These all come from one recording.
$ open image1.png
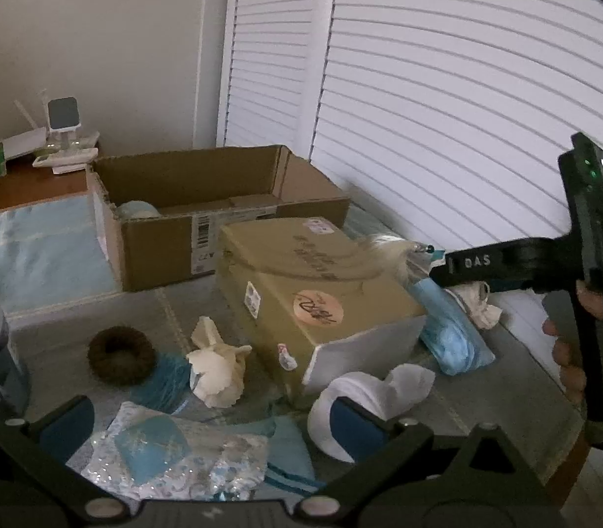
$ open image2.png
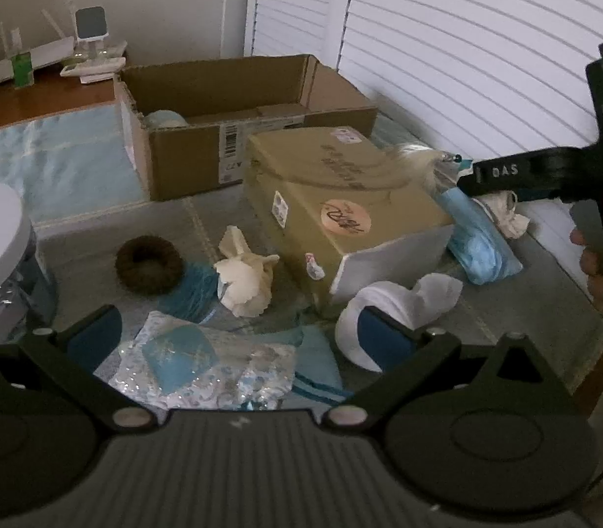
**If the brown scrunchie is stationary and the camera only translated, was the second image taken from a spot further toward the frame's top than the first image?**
No.

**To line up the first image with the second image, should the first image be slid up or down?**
Up.

